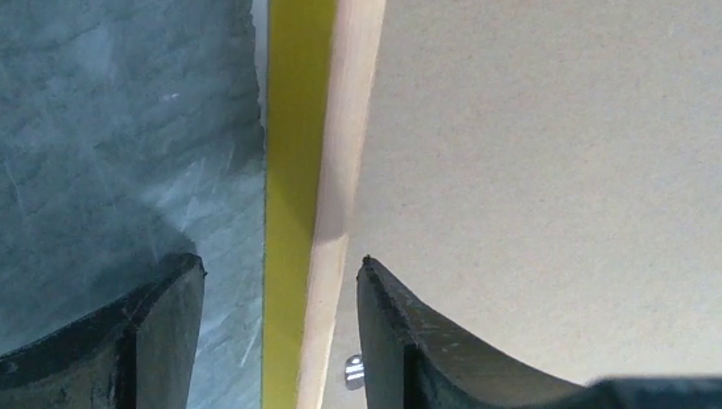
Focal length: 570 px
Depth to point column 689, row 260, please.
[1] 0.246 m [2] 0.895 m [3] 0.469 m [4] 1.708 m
1

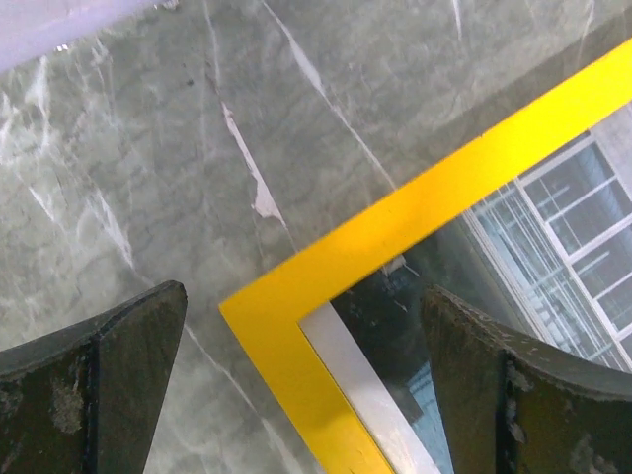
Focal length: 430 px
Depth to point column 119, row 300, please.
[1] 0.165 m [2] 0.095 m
1

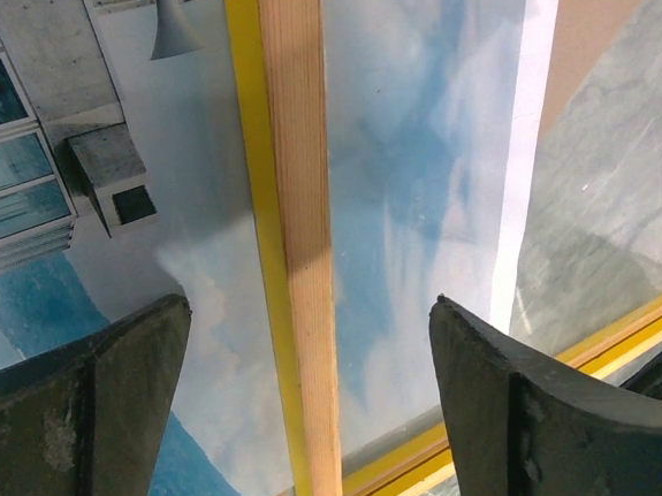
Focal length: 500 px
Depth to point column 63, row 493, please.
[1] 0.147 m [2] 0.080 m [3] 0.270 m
2

